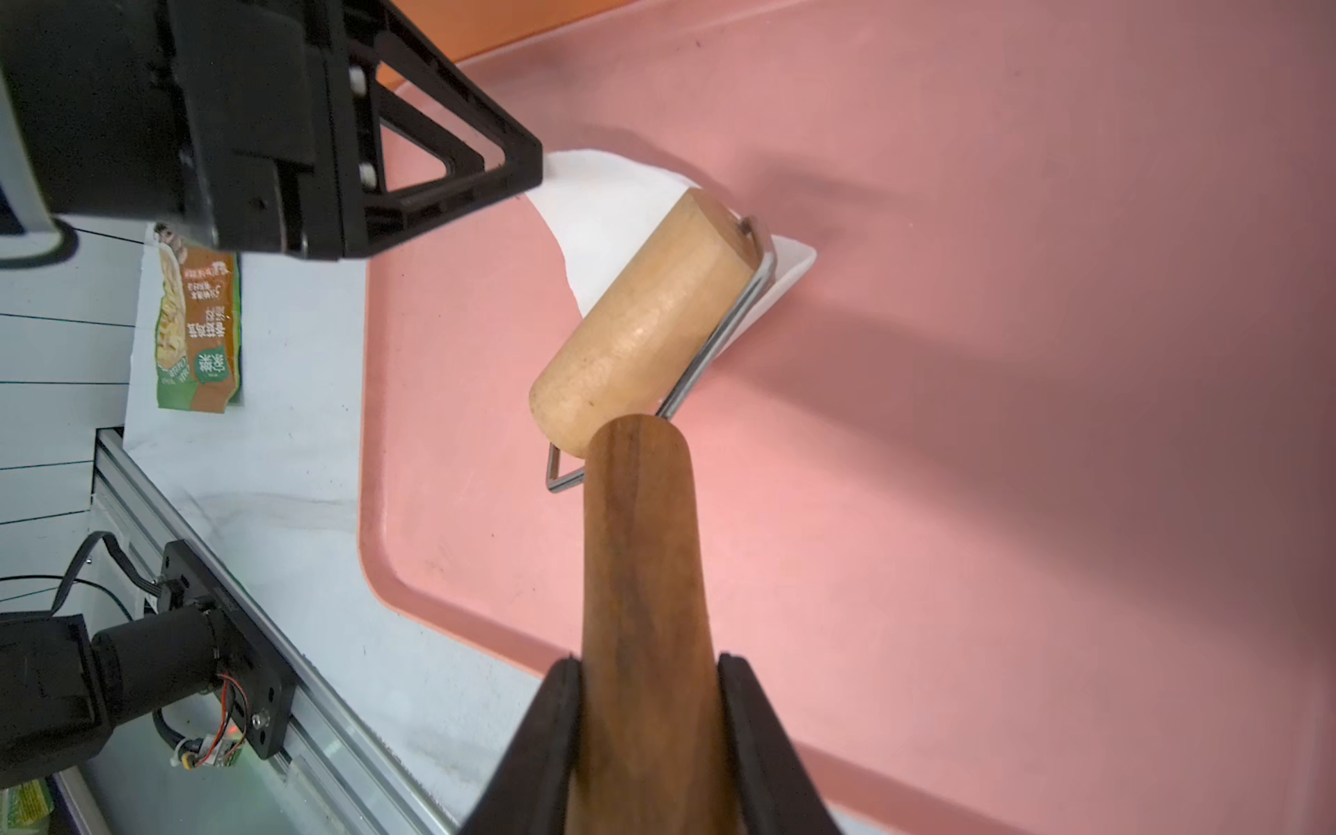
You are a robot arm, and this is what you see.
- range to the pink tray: 14.5 cm.
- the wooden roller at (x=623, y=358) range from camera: 14.9 cm.
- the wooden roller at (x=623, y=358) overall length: 8.9 cm.
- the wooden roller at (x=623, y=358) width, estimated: 3.5 cm.
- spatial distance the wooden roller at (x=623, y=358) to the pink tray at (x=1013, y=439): 12.5 cm.
